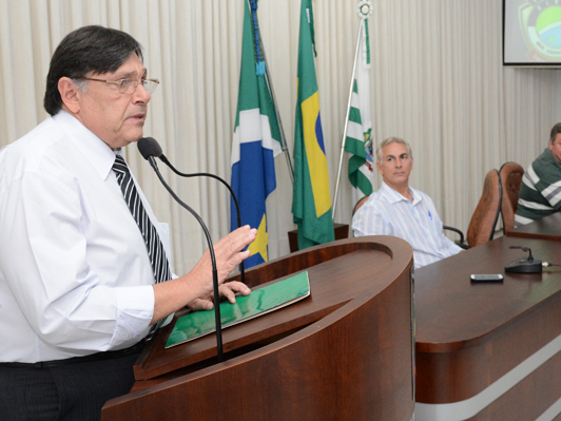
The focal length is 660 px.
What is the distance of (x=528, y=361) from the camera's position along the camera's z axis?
2.24 meters

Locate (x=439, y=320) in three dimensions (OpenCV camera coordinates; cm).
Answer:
(50, 34, 206)

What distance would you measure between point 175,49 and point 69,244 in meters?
2.84

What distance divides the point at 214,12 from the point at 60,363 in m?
3.08

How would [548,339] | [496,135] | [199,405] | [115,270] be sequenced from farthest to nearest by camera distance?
[496,135] → [548,339] → [115,270] → [199,405]

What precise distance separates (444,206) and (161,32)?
11.0ft

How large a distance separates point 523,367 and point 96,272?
5.11ft

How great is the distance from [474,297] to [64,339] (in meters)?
1.51

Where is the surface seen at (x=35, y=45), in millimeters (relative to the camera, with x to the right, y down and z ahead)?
(-1192, -804, 3284)

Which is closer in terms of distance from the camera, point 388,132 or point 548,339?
point 548,339

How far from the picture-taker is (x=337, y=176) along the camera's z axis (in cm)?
468

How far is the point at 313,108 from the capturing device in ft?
13.8

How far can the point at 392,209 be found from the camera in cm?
324

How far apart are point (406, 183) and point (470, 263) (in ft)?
2.28

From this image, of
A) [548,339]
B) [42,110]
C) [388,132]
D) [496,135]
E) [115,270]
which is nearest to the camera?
[115,270]

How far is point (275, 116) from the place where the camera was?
4.12 metres

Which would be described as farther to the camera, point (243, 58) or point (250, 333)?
point (243, 58)

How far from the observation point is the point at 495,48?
6641 millimetres

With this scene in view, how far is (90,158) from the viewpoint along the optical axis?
1.33m

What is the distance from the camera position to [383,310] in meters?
1.16

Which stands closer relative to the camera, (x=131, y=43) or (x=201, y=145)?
(x=131, y=43)

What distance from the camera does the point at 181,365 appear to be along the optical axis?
1.16m

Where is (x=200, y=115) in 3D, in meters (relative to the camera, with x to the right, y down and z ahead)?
(-0.48, -0.57, 4.01)
